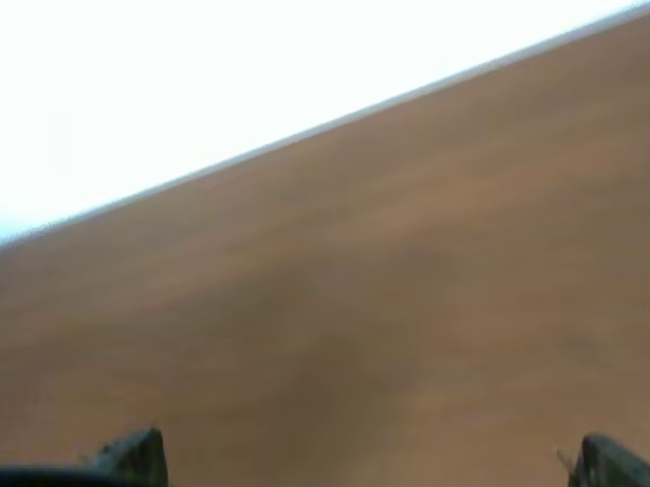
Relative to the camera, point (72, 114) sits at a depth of fifty-three centimetres.
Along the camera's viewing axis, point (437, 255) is thirty-nine centimetres out.
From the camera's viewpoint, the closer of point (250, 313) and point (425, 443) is point (425, 443).
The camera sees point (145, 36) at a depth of forty-six centimetres.
